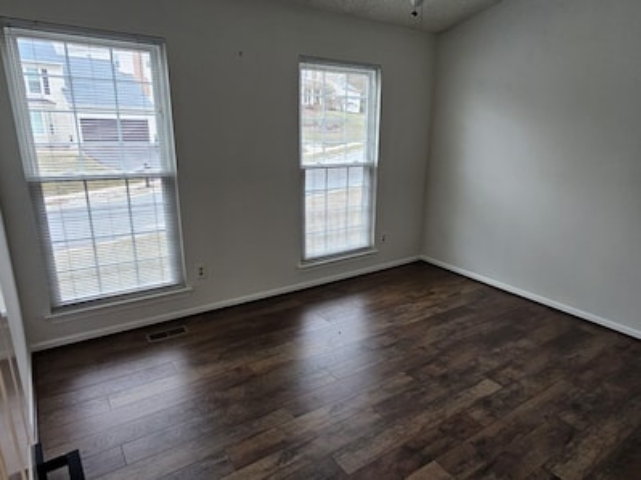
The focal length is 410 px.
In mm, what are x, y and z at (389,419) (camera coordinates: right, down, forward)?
(359, 919, 2079)

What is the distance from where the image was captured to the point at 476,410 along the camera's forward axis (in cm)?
214

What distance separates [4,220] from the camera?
2457 millimetres

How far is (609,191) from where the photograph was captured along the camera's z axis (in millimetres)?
2872

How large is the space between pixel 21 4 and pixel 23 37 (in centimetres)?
17

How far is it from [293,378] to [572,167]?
8.52 feet

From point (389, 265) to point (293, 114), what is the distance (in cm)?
189

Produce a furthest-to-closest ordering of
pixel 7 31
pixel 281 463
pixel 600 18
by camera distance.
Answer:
pixel 600 18 → pixel 7 31 → pixel 281 463

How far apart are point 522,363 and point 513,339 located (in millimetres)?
316

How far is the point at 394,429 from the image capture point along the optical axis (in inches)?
79.3

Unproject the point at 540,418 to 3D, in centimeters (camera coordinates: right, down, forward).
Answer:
(115, 93, 207)

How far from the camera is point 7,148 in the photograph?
2396 mm

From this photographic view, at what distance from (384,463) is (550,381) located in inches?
48.5

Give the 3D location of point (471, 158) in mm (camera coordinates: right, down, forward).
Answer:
(1442, -778, 3808)

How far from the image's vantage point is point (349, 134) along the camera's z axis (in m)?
3.73

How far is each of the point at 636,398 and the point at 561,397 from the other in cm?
43

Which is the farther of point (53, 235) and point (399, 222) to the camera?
point (399, 222)

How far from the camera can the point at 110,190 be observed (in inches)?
109

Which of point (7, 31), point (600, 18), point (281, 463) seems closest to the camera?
point (281, 463)

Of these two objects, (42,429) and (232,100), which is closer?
(42,429)

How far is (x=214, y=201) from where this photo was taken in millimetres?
3103

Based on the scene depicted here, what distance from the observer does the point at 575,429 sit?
6.54 feet

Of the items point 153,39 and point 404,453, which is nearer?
point 404,453
